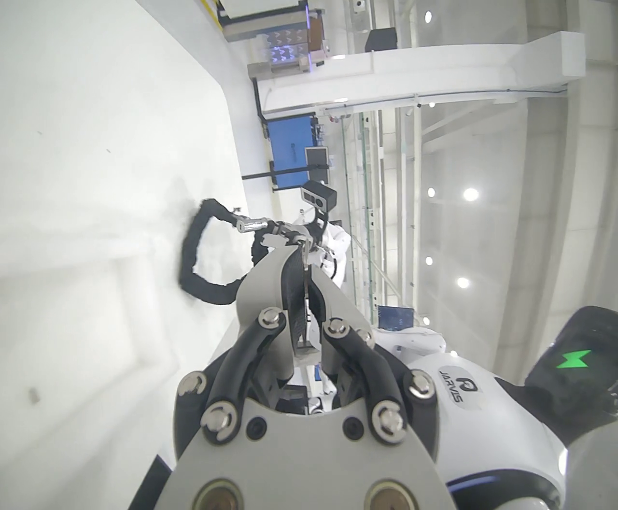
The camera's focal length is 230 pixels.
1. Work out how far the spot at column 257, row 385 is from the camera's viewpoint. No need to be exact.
8 centimeters or so.
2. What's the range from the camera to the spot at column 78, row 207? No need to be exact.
It's roughly 22 centimeters from the lens.
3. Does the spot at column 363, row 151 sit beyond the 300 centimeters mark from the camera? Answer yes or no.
Yes
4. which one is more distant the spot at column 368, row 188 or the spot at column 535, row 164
The spot at column 368, row 188 is the more distant one.
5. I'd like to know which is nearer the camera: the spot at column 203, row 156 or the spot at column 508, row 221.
the spot at column 203, row 156
